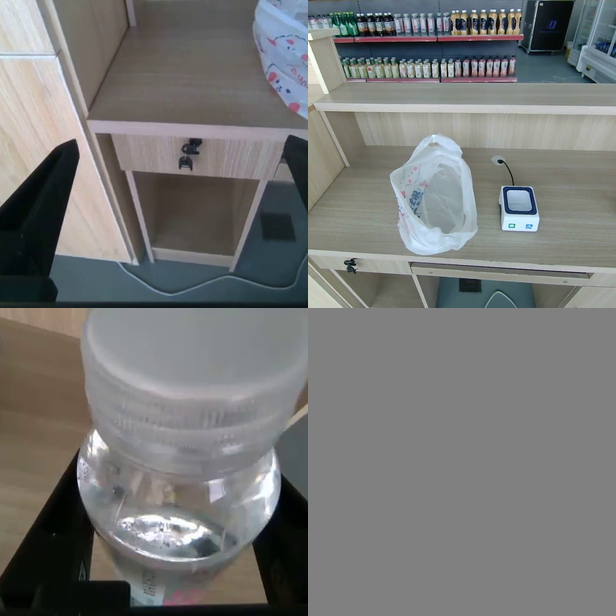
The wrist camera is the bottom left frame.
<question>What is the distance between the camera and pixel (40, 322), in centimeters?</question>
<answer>53 centimeters</answer>
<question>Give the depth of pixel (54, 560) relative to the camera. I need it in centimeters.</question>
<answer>7 centimeters</answer>
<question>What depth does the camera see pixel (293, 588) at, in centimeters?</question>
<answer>7 centimeters</answer>
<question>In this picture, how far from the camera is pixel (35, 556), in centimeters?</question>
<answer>7 centimeters</answer>
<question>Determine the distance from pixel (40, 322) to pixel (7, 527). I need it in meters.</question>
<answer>0.40 meters</answer>
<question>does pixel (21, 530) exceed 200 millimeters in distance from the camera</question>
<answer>yes</answer>
